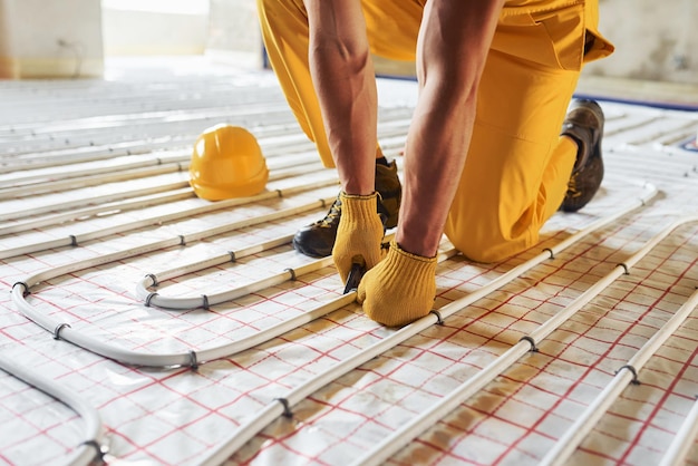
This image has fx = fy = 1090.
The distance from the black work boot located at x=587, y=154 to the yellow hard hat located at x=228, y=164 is 1.0 meters.
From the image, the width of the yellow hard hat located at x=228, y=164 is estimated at 0.2 meters.
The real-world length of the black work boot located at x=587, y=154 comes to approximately 0.3 meters.
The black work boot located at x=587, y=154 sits 2.8 meters from the camera.
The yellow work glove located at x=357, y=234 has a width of 0.1 meters.
